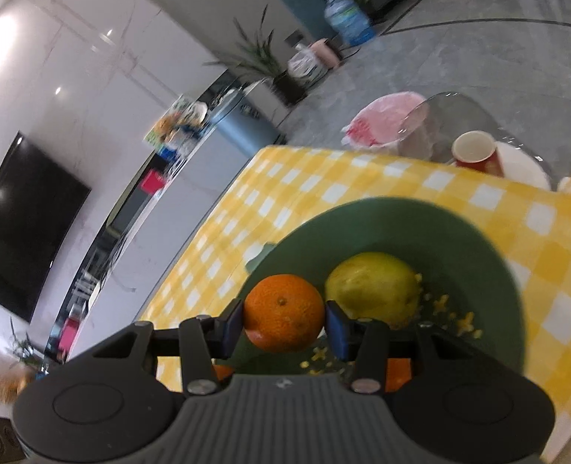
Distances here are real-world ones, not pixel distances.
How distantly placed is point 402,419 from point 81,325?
2.206 meters

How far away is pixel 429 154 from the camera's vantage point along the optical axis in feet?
1.759

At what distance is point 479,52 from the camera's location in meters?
0.854

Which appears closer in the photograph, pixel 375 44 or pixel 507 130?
pixel 507 130

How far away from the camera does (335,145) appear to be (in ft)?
3.896

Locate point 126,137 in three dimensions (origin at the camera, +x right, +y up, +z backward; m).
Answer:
(-1.022, 0.618, -1.528)

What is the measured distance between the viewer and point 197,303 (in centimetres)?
39.9

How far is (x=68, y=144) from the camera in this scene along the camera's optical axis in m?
1.324

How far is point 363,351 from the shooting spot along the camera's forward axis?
0.236 ft

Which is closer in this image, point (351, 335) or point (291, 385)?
point (291, 385)

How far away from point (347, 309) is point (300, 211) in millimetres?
198

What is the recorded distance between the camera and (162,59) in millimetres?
1455

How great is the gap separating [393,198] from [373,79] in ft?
4.817

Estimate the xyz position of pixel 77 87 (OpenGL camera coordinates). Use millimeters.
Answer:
(-1323, 935, -1225)

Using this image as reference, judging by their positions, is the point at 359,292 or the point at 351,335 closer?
the point at 351,335

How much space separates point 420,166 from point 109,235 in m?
1.969

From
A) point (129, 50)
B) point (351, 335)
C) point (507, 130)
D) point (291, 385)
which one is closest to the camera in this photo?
point (291, 385)

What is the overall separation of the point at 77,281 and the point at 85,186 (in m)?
0.716

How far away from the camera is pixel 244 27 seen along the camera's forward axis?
1.633 m

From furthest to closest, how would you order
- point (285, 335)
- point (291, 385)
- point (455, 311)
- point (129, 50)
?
point (129, 50), point (455, 311), point (285, 335), point (291, 385)

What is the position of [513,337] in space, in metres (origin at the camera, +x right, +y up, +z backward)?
(0.103, -0.047, -0.088)

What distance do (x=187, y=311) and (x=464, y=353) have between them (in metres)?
0.409

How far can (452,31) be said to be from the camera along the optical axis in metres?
1.081
